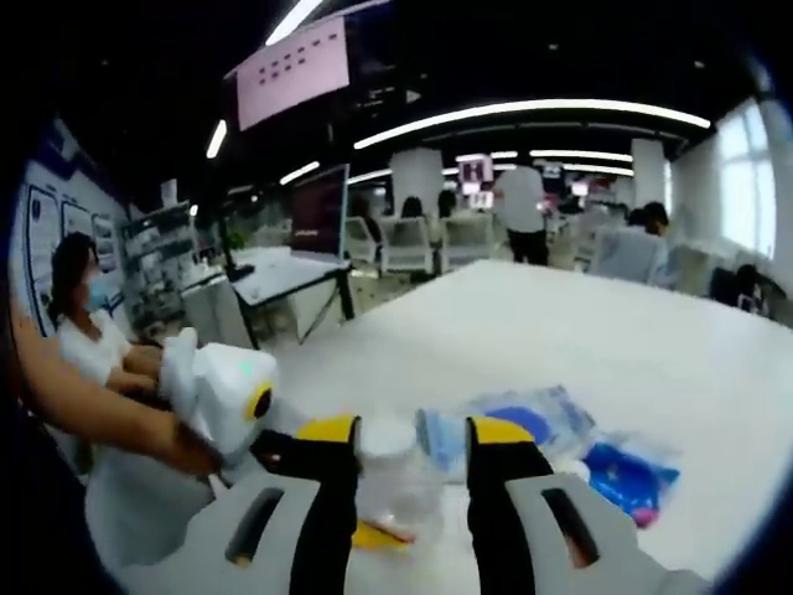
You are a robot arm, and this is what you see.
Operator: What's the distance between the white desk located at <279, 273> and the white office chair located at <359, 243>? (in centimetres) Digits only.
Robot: 229.8
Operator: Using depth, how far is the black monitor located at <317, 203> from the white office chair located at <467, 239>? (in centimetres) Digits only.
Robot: 178.5
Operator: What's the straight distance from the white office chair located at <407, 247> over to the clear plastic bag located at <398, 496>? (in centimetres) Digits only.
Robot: 229.6
